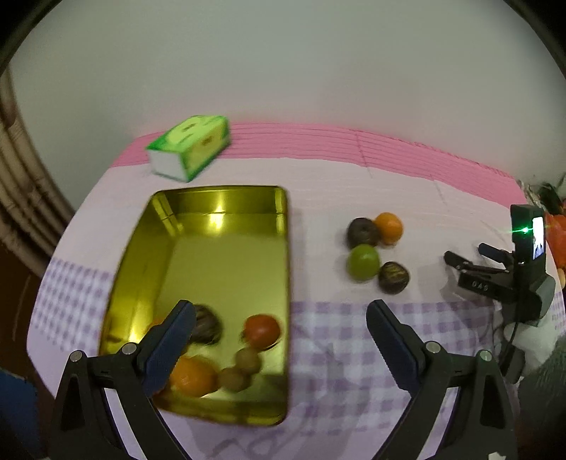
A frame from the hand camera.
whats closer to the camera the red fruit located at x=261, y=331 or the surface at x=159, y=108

the red fruit located at x=261, y=331

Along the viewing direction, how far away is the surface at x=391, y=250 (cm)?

25.1 cm

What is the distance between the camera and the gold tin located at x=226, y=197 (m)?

0.258 m

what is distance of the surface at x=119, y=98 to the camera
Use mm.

358 mm

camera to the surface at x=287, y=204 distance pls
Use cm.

22.6 cm

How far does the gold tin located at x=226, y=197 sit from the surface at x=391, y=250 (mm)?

216 mm

